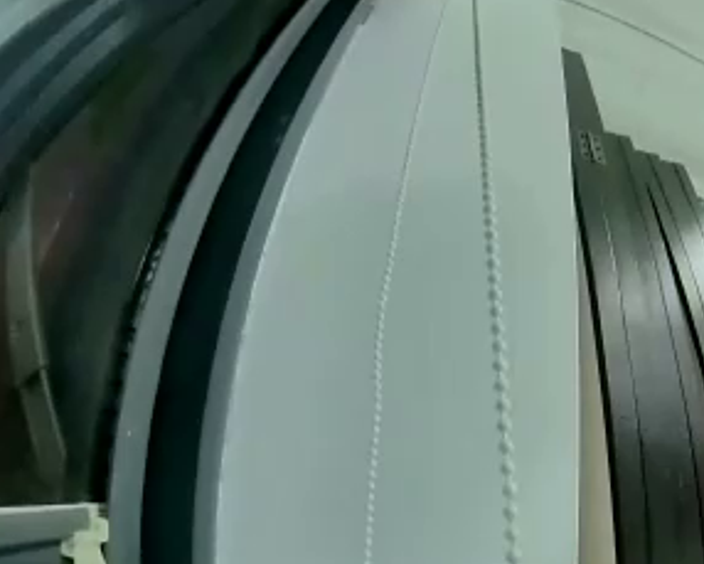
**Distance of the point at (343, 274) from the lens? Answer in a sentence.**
Along the camera's viewing axis, the point at (343, 274) is 28.4 centimetres out.

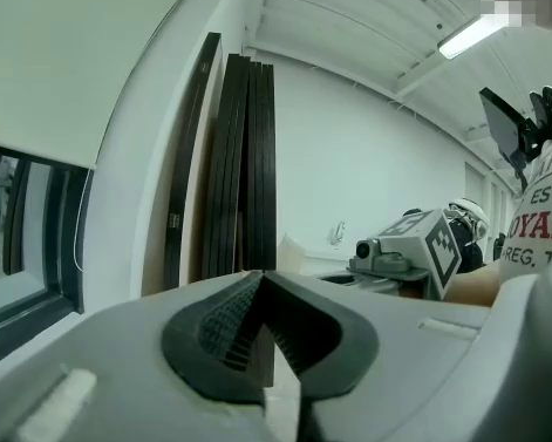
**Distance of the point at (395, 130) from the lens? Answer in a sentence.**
Along the camera's viewing axis, the point at (395, 130) is 182.2 centimetres out.

